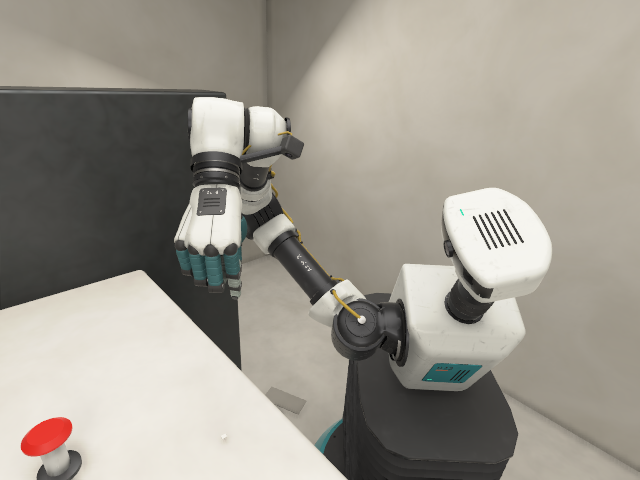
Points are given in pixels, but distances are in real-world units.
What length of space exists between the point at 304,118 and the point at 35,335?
70.48 inches

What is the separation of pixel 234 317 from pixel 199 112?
1124 mm

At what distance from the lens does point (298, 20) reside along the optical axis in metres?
2.033

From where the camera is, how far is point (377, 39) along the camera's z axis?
5.593ft

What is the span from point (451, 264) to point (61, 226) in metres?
1.524

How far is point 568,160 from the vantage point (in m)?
1.279

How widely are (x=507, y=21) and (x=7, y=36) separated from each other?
6.449 ft

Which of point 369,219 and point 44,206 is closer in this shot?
point 44,206

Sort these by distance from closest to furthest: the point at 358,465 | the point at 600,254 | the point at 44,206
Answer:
the point at 358,465, the point at 44,206, the point at 600,254

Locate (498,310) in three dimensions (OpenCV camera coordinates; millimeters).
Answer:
(317, 125, 640)

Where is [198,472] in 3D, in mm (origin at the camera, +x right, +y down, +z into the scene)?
(-174, 333, 516)

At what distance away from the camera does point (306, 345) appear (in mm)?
1926

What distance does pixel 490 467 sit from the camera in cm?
68.7

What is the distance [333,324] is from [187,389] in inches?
11.33

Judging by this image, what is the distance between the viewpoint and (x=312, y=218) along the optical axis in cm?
238.1

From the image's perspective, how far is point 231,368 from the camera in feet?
2.303

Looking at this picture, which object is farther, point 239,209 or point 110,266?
point 110,266

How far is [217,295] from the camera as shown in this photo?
1.358 metres

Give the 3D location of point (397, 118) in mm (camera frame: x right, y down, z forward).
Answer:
(372, -584, 1734)

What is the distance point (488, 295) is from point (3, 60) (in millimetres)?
2012

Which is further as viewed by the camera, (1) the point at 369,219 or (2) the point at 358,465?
(1) the point at 369,219

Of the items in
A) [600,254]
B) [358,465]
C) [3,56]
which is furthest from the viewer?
[3,56]

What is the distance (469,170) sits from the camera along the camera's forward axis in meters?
1.544
